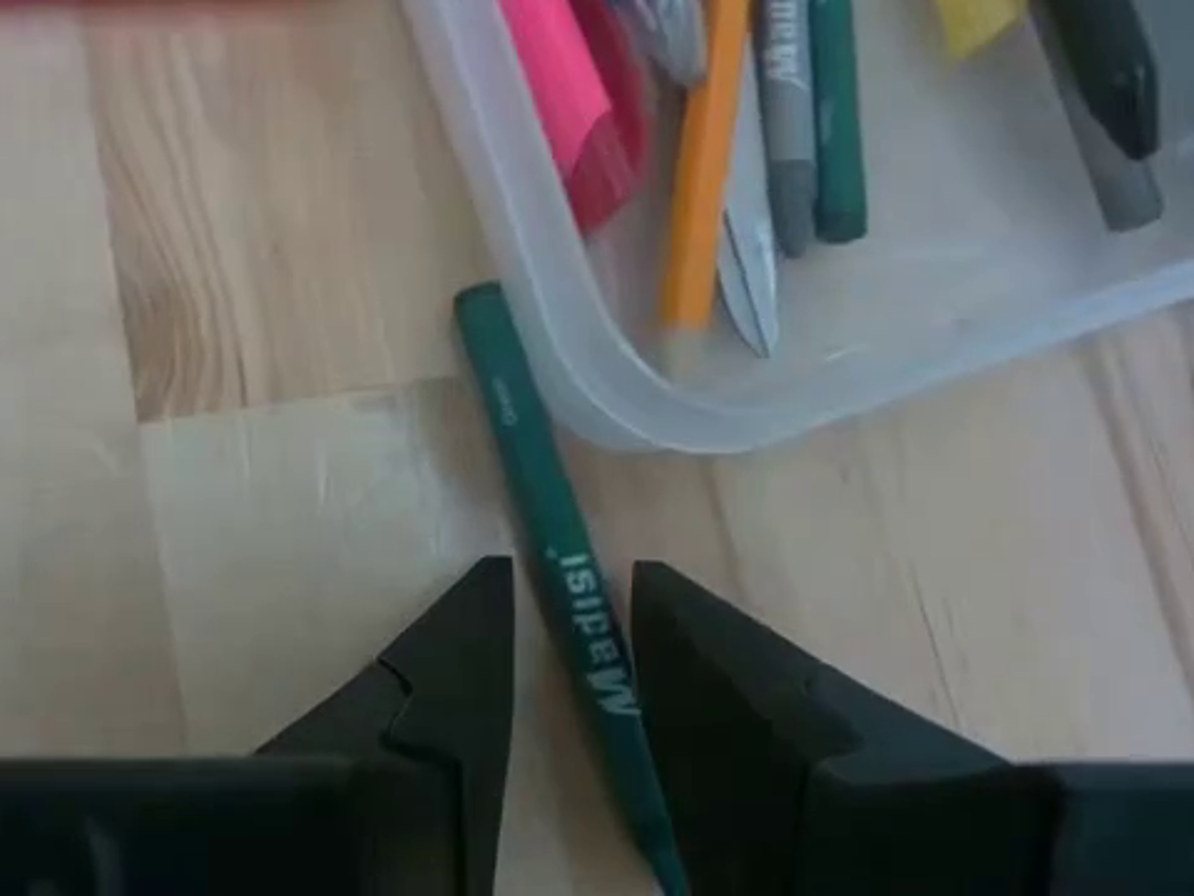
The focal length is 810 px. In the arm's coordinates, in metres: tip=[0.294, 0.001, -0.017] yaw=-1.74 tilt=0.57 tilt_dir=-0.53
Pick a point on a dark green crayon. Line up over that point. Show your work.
Dark green crayon: pixel (578, 611)
Going straight down, the gripper lands at: (566, 593)
Offset right in the picture ≈ 0.002 m
Offset up in the picture ≈ -0.002 m
Picture right, in the arm's axes = (cos(yaw), sin(yaw)) = (cos(-1.74), sin(-1.74)) = (-0.168, -0.986)
Picture up, in the arm's axes = (-sin(yaw), cos(yaw)) = (0.986, -0.168)
Move = offset right × picture right + offset up × picture up = 0.002 × (-0.168, -0.986) + (-0.002) × (0.986, -0.168) = (-0.002, -0.002) m
New position = tip + move = (0.294, 0.001) + (-0.002, -0.002) = (0.292, -0.001) m
Distance to move = √((-0.002)² + (-0.002)²) = 0.003 m
Lined up before the move (within 0.02 m)? 0.003 < 0.02, so yes
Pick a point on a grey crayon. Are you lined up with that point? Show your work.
Grey crayon: pixel (787, 41)
Going straight down, the gripper lands at: (566, 593)
Offset right in the picture ≈ 0.033 m
Offset up in the picture ≈ 0.084 m
Picture right, in the arm's axes = (cos(yaw), sin(yaw)) = (cos(-1.74), sin(-1.74)) = (-0.168, -0.986)
Picture up, in the arm's axes = (-sin(yaw), cos(yaw)) = (0.986, -0.168)
Move = offset right × picture right + offset up × picture up = 0.033 × (-0.168, -0.986) + 0.084 × (0.986, -0.168) = (0.077, -0.047) m
New position = tip + move = (0.294, 0.001) + (0.077, -0.047) = (0.371, -0.046) m
Distance to move = √(0.077² + (-0.047)²) = 0.090 m
Lined up (within 0.02 m)? 0.090 ≥ 0.02, so no
